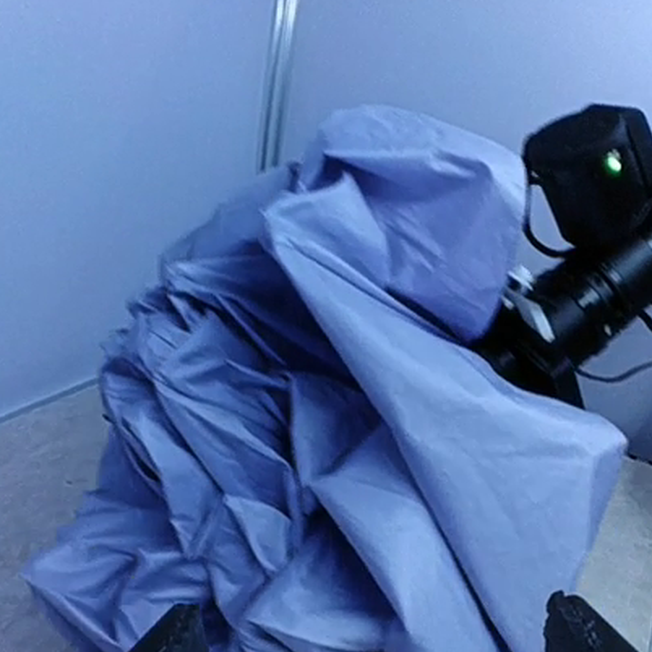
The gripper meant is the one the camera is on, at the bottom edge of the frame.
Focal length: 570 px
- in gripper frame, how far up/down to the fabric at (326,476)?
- You'd move 38 mm down.
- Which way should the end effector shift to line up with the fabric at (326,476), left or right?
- Confirmed: left.
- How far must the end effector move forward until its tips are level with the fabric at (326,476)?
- 92 mm in the pointing direction.
